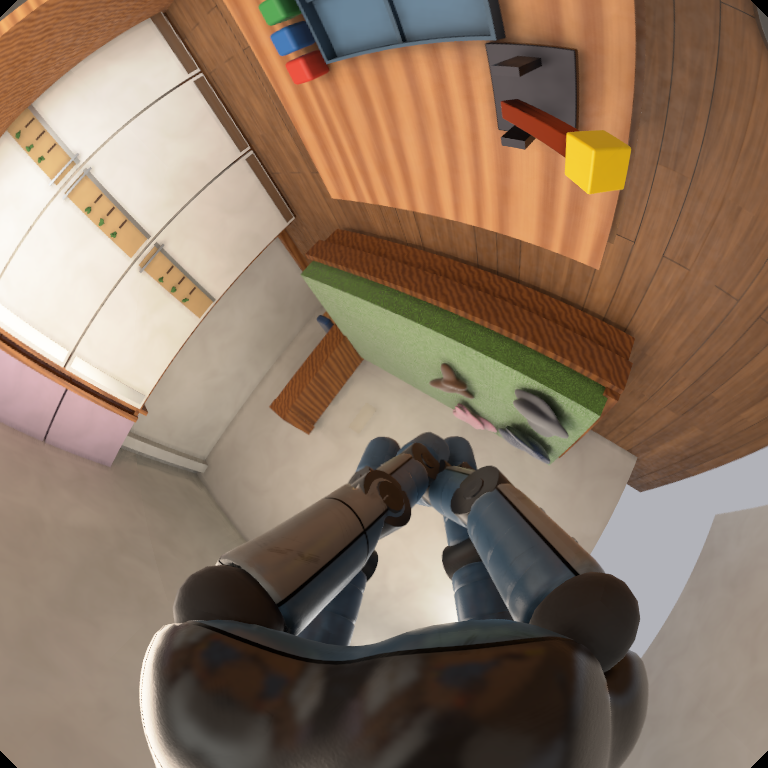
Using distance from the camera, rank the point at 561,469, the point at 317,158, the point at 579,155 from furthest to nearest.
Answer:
the point at 561,469
the point at 317,158
the point at 579,155

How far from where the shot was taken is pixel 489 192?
0.414m

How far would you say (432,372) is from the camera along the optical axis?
2.206 meters

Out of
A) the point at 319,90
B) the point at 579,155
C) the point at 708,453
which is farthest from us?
the point at 708,453

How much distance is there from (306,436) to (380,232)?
2113 millimetres

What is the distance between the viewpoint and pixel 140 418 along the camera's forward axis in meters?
2.554

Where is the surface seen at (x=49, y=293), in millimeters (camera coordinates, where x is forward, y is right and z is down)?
(1147, -2083, -564)

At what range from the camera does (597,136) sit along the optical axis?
0.130 m

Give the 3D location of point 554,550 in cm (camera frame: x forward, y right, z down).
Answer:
(4.5, 3.0, 2.9)

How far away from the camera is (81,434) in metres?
1.739

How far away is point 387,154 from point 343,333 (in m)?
2.394

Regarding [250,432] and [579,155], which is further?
[250,432]

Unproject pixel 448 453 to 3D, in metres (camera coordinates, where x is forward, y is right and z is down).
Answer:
(0.130, 0.027, 0.029)

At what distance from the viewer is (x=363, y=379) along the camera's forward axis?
3.286m

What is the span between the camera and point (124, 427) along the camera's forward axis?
2081 millimetres

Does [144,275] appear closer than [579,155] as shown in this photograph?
No

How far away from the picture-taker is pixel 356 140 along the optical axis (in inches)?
18.16

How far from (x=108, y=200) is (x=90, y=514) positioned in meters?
2.065

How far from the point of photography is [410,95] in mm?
322

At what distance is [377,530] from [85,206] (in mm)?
2341

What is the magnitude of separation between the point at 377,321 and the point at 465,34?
6.028 ft

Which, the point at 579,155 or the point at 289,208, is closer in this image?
the point at 579,155

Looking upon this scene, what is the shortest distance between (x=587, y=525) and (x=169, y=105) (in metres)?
4.331
